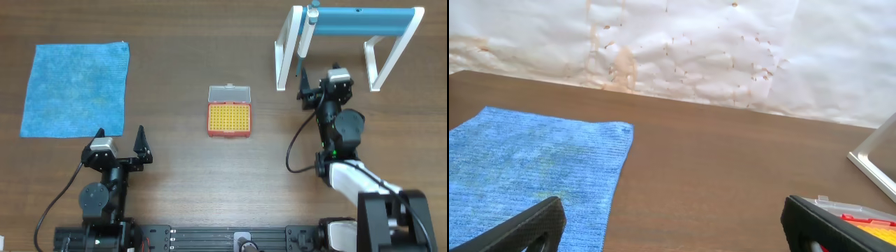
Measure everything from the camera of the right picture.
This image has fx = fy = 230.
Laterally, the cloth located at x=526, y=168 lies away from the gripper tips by 217mm left.
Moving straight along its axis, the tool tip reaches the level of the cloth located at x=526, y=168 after 179mm.
